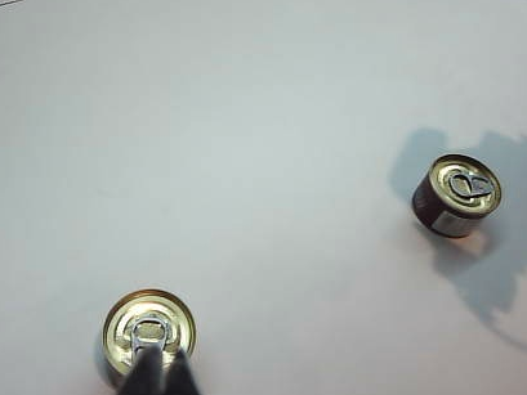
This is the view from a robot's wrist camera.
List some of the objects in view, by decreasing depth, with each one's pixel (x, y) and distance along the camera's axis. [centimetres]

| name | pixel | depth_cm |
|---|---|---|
| small tin can | [456, 192] | 43.5 |
| small tin can | [142, 318] | 31.2 |

